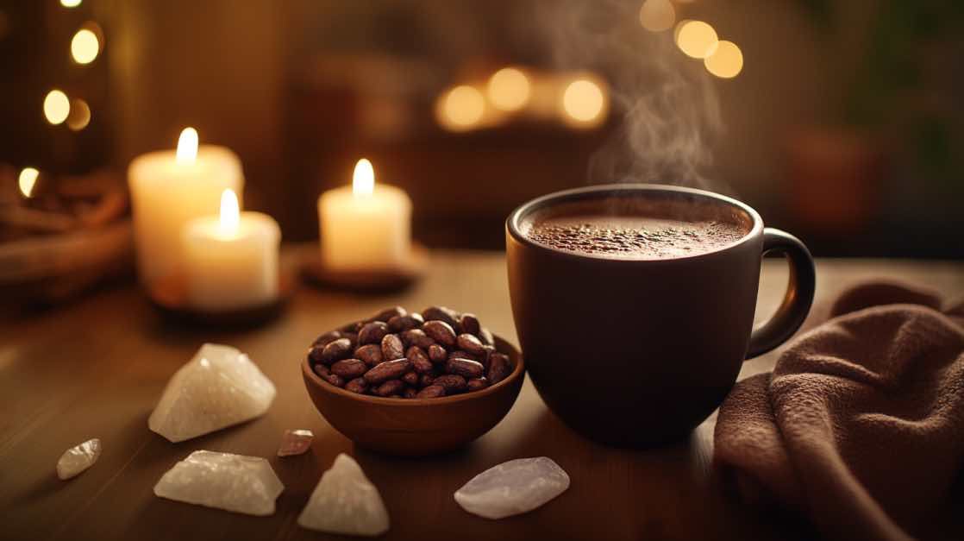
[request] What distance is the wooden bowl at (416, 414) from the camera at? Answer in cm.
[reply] 56.9
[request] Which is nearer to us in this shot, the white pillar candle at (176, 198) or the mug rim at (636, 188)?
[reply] mug rim
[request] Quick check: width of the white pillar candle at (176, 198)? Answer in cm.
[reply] 5.7
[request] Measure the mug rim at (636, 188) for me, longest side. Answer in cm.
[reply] 11.2
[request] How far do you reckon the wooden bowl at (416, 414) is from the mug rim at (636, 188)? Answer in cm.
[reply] 15.7
